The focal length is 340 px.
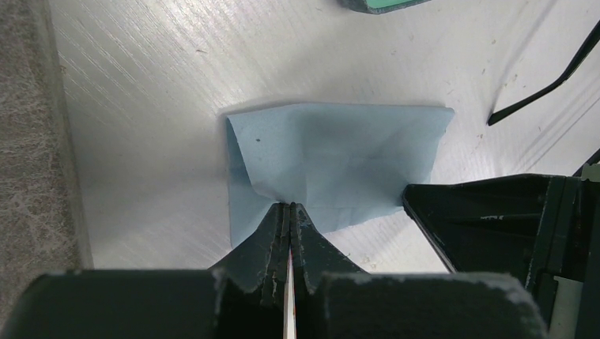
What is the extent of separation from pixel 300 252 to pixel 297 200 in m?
0.09

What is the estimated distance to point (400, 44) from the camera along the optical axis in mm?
168

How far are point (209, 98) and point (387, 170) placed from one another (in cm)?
11.2

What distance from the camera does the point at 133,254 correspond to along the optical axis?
5.77 inches

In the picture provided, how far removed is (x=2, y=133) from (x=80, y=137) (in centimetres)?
3.9

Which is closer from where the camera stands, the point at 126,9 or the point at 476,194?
the point at 126,9

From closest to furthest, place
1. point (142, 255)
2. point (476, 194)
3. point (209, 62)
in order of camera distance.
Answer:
point (209, 62)
point (142, 255)
point (476, 194)

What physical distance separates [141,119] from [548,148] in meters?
0.31

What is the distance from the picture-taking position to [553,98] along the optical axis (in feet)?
0.85

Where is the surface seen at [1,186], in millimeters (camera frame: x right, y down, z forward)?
(-75, 4, 84)

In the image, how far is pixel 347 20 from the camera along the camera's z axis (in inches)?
5.86

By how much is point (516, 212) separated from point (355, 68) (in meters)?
0.10

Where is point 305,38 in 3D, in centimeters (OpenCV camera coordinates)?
(0.2, -5.5, 14.3)

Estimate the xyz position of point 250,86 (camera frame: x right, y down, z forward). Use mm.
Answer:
(-20, -34, 140)

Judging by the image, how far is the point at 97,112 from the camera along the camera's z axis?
0.12 metres

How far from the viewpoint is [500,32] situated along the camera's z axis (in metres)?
0.20

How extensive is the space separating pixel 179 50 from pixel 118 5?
2.3cm

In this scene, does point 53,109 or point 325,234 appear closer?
point 53,109

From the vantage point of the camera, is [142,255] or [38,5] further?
[142,255]

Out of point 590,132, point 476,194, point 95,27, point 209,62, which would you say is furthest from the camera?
point 590,132

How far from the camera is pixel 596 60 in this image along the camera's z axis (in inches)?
10.47

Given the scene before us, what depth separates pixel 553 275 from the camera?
0.418ft

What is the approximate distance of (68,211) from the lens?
0.313 ft
